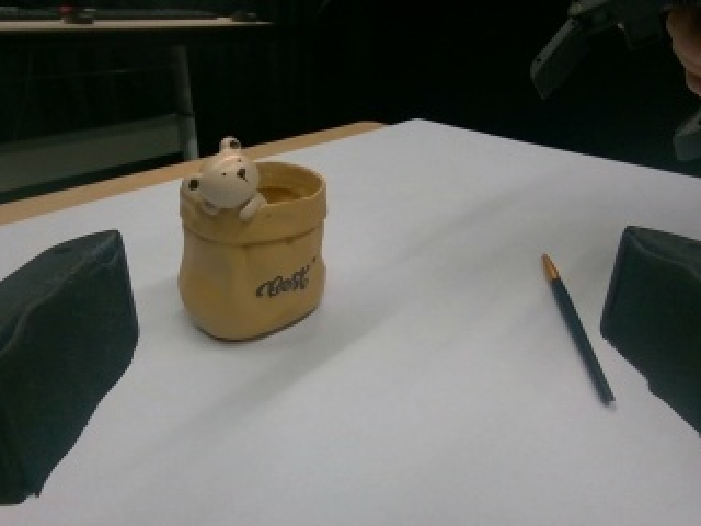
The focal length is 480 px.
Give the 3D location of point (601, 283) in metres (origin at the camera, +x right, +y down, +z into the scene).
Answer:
(0.174, 0.014, 0.334)

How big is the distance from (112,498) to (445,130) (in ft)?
2.132

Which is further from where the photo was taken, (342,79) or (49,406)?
(342,79)

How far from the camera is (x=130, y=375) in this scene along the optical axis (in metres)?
0.230

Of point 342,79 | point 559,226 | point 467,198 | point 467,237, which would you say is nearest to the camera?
point 467,237

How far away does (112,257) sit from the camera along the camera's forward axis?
0.080 meters

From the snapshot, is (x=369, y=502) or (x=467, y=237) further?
(x=467, y=237)

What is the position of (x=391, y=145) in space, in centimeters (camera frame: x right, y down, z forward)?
(5.3, -15.4, 62.5)

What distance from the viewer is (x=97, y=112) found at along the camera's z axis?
1.777 m

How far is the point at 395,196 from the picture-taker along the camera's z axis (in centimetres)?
46.5

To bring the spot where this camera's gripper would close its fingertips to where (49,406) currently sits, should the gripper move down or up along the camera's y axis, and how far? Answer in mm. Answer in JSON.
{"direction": "down", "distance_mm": 18}

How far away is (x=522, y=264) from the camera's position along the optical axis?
1.160 ft

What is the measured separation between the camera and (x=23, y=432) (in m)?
0.059

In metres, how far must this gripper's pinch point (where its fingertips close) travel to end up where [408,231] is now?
0.288

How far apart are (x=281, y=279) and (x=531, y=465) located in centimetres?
14.2

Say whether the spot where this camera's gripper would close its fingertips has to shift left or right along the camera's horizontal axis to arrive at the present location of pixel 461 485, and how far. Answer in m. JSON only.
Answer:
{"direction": "right", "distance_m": 0.037}

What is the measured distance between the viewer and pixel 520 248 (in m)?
0.375

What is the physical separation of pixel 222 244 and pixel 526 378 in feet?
0.548

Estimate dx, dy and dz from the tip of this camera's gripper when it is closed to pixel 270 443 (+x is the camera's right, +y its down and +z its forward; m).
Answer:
(-0.040, 0.075, 0.088)

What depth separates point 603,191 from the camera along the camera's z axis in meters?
0.506

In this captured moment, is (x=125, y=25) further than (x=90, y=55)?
No

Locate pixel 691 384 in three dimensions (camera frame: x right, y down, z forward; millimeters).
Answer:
(50, 18, 70)

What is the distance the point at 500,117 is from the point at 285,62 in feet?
6.186

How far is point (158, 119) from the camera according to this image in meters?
1.843

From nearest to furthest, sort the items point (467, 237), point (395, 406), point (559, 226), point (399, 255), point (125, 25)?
point (395, 406) → point (399, 255) → point (467, 237) → point (559, 226) → point (125, 25)

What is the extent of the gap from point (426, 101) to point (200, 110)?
1493 mm

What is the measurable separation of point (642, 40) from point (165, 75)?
194.6 cm
